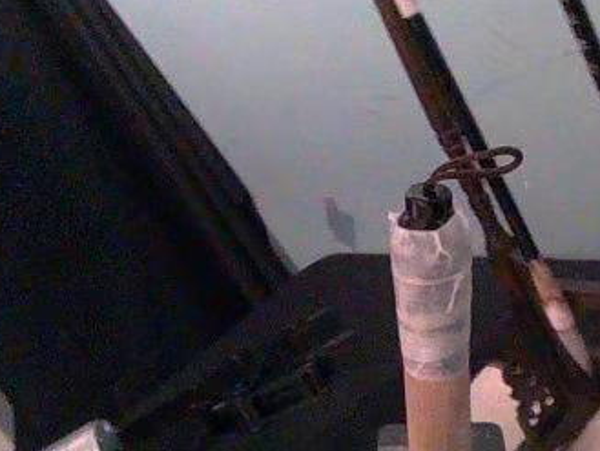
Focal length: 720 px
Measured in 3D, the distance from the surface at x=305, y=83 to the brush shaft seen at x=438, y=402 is 66.5 cm.
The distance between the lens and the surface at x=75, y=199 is 98.9 cm.
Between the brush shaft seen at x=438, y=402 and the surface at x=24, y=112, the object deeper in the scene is the surface at x=24, y=112.
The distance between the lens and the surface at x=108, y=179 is 100.7 cm.
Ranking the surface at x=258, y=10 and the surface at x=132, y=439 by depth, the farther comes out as the surface at x=258, y=10.
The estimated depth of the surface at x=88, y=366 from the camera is 98.5 cm.
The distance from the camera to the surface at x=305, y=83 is 76.6 cm.
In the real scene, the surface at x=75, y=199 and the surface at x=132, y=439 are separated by 62.4 cm, point to point.
